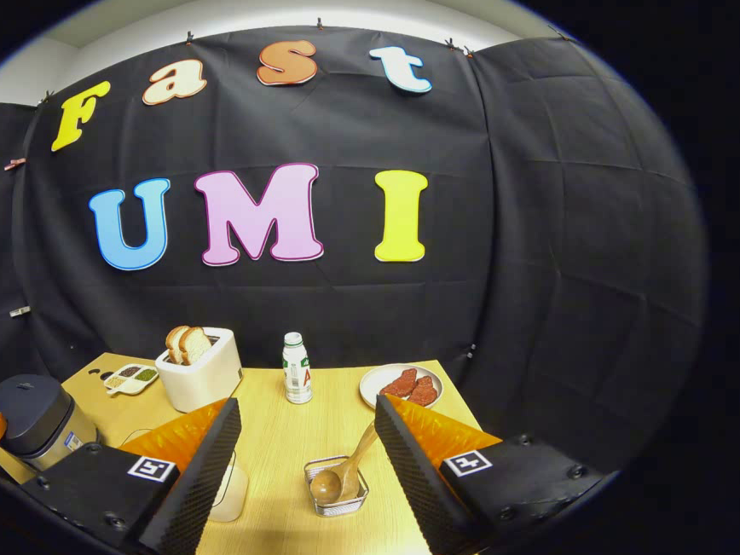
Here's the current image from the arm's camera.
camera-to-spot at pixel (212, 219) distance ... 66.8 cm.
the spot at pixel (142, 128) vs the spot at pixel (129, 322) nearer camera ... The spot at pixel (142, 128).
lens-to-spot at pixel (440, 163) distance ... 80.8 cm.
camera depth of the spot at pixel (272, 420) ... 49.4 cm.
